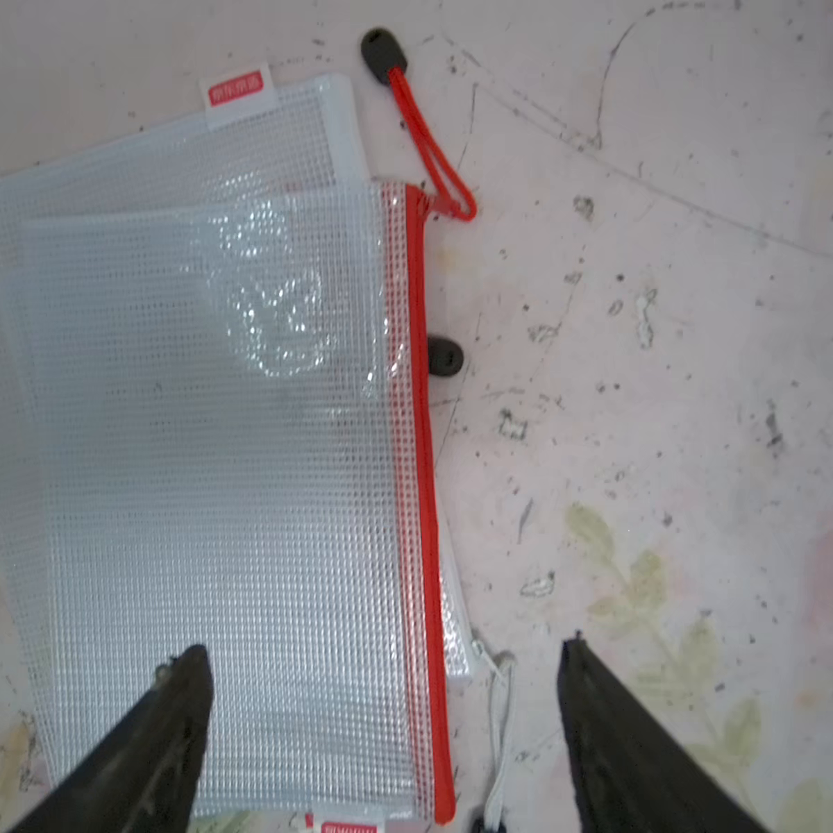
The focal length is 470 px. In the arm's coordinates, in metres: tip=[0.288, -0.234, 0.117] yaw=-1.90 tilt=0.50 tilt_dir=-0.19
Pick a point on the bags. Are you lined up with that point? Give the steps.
Bags: at (198, 432)
Where the gripper would land: (403, 543)
Offset right in the picture: about -0.085 m
Offset up in the picture: about 0.043 m
Picture right, in the arm's axes = (cos(yaw), sin(yaw)) = (cos(-1.90), sin(-1.90)) = (-0.323, -0.946)
Picture up, in the arm's axes = (-sin(yaw), cos(yaw)) = (0.946, -0.323)
Move = offset right * picture right + offset up * picture up = -0.085 * (-0.323, -0.946) + 0.043 * (0.946, -0.323) = (0.068, 0.067) m
Target = tip + move = (0.288, -0.234) + (0.068, 0.067) = (0.356, -0.167) m
Distance to move = sqrt(0.068^2 + 0.067^2) = 0.095 m
Lined up (within 0.02 m)? 0.095 >= 0.02, so no
